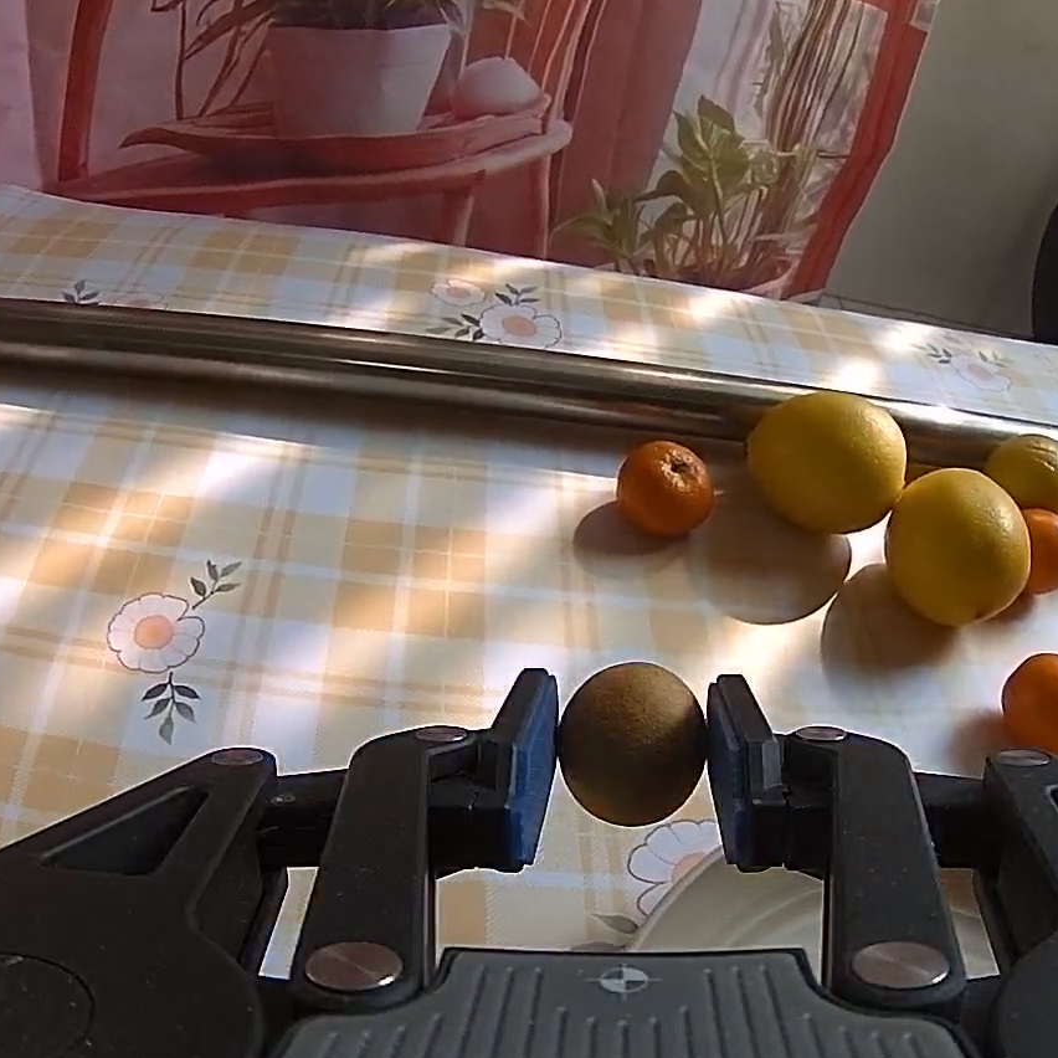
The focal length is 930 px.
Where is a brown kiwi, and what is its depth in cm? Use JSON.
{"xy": [632, 741], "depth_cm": 13.5}
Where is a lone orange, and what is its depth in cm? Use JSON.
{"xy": [1054, 704], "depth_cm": 28.5}
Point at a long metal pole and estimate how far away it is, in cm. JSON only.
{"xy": [272, 342], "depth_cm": 33.7}
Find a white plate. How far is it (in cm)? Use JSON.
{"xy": [732, 907], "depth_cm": 21.7}
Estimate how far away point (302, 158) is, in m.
0.59
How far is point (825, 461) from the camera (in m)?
0.34
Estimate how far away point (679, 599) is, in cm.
31.9
